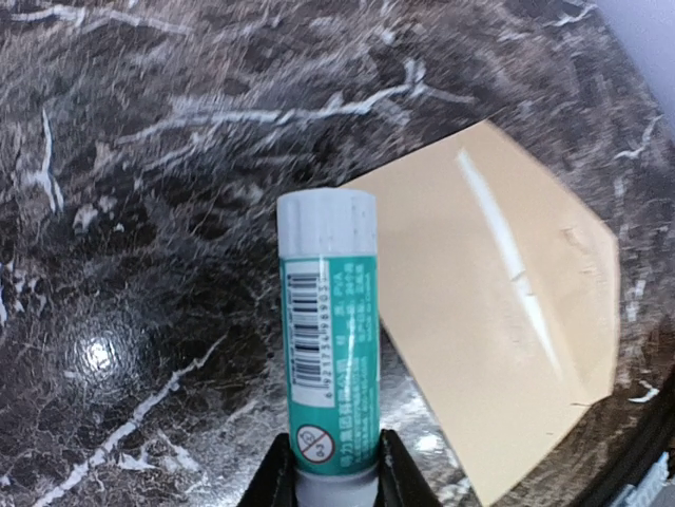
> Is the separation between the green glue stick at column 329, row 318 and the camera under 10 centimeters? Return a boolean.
true
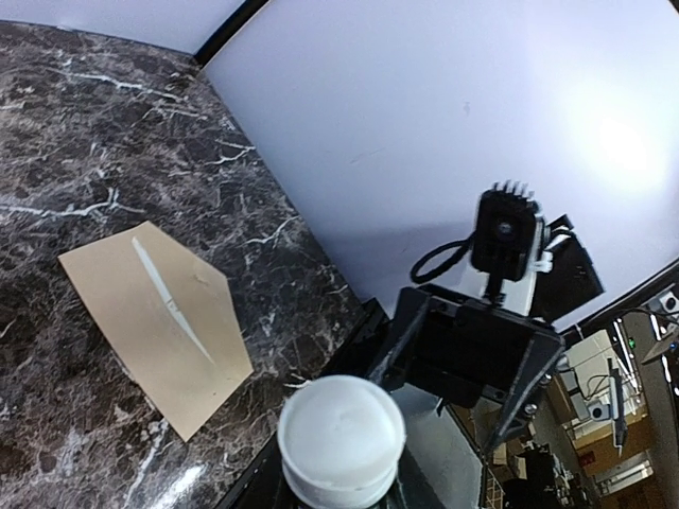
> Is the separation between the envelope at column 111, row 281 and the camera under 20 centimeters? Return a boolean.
false
